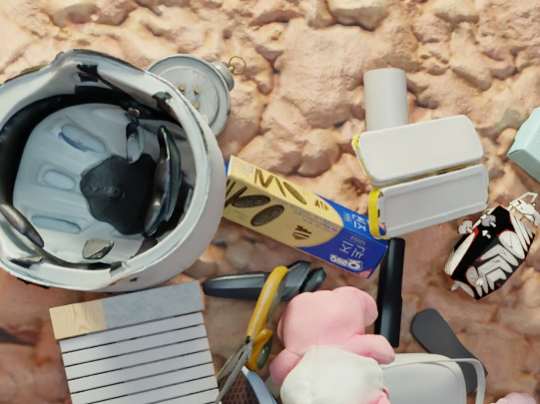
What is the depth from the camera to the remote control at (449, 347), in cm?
115.8
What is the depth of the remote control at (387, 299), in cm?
113.1
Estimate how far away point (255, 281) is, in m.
1.040
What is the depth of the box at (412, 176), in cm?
110.2
